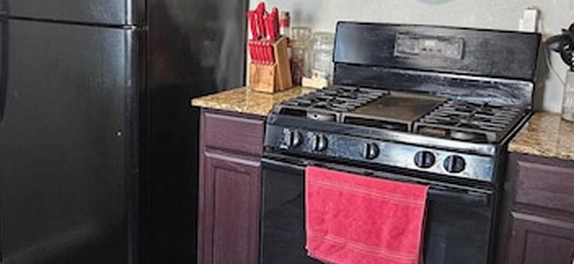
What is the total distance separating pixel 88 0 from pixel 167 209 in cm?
84

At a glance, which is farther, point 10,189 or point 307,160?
point 10,189

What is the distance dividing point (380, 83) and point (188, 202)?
901 mm

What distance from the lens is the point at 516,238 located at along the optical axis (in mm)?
2042

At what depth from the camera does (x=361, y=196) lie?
2.08 meters

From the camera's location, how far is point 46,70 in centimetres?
258

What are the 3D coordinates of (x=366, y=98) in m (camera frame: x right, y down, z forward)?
(0.28, -0.12, 2.47)

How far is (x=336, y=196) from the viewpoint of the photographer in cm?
212

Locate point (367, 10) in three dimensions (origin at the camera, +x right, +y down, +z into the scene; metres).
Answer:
(0.32, -0.48, 2.74)

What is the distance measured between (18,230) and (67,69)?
78 cm

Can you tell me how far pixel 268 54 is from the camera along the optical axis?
105 inches

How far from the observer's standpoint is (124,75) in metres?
2.42

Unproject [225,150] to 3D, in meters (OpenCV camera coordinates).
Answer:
(-0.22, 0.07, 2.50)

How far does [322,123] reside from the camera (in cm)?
216

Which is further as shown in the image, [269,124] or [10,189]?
[10,189]

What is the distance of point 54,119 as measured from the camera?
261 centimetres

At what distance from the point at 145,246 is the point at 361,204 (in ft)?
3.09

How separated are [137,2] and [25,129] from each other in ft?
2.47

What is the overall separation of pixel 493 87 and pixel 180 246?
136cm

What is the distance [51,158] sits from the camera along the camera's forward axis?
2.67 m
